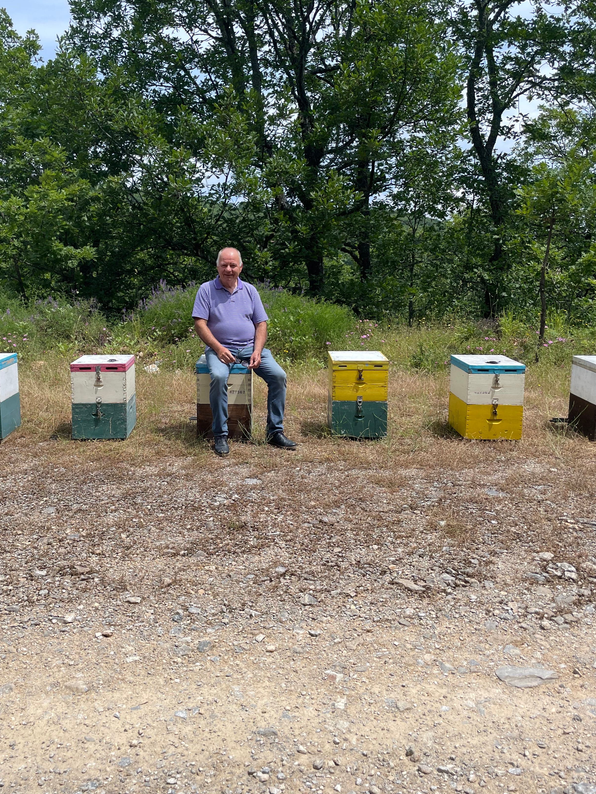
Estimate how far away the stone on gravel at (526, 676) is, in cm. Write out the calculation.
Opposite edges: (495, 673), (557, 678)
Real size: about 25.4 cm
Size in the image = sqrt((557 - 495)^2 + (678 - 673)^2) = 62 px
Focal length: about 700 px
Distance = focal length * real size / size in the image = 700 * 25.4 / 62 = 286.8 cm
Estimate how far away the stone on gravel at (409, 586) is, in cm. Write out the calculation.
Opposite edges: (393, 579), (424, 591)
Real size: about 17.0 cm
Size in the image = sqrt((424 - 393)^2 + (591 - 579)^2) = 33 px
Distance = focal length * real size / size in the image = 700 * 17.0 / 33 = 360.6 cm
